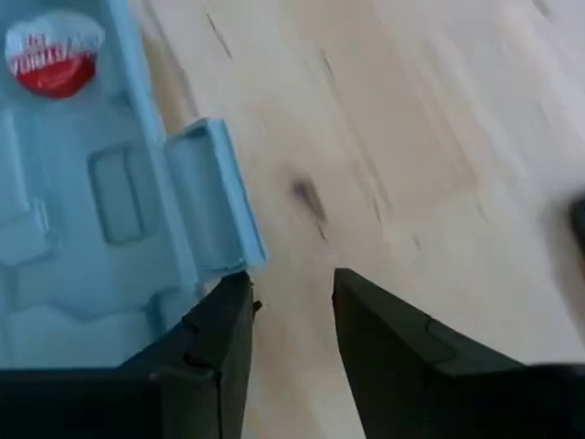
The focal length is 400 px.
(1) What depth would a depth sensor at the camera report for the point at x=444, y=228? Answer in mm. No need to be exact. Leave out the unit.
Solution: 134
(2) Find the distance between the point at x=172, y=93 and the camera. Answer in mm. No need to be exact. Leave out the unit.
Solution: 143
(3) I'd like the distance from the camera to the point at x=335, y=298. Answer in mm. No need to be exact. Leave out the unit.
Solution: 104
